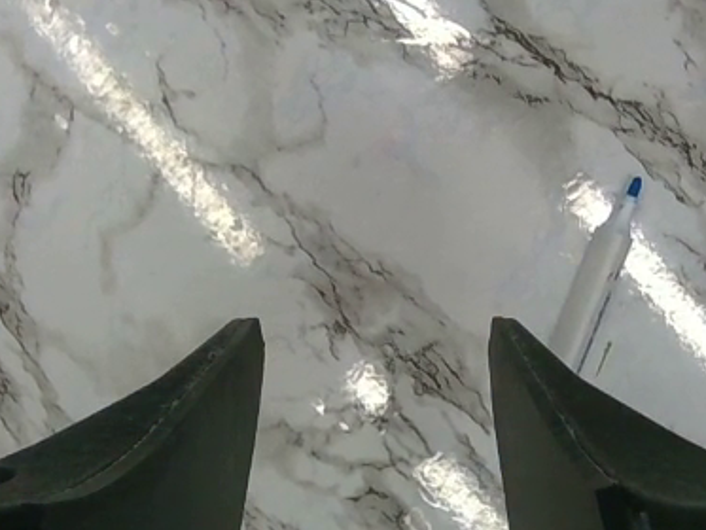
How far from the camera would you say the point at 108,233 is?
29.2cm

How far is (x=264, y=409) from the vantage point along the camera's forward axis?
11.27 inches

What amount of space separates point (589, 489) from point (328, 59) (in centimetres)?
22.6

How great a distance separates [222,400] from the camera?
0.390 ft

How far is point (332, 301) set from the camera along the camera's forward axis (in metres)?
0.278

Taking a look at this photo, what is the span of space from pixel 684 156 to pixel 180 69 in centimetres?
18.6

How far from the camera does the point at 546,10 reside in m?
0.254

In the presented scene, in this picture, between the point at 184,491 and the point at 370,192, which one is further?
the point at 370,192

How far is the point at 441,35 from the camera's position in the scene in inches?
10.32

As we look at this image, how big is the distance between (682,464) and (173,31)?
0.254m

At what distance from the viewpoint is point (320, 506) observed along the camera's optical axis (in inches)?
11.24

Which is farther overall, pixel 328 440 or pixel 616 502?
pixel 328 440

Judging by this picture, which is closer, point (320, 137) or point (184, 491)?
point (184, 491)

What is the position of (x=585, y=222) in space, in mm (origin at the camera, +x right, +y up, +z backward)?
(83, 15, -258)

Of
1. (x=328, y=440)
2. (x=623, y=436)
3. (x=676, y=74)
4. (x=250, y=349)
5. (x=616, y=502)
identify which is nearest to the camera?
(x=616, y=502)

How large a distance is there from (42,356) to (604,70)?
239mm

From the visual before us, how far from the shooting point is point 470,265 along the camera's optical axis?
26.7 centimetres

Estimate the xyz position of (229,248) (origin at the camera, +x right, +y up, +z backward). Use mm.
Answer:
(-46, 6, -284)

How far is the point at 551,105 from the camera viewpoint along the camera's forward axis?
257mm

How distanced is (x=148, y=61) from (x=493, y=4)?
13.0 centimetres

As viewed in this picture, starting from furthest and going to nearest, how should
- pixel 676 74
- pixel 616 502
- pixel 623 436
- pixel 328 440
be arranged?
pixel 328 440 → pixel 676 74 → pixel 623 436 → pixel 616 502

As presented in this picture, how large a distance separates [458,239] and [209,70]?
0.112 meters

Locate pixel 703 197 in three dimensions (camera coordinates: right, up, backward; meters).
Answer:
(0.122, 0.023, -0.250)
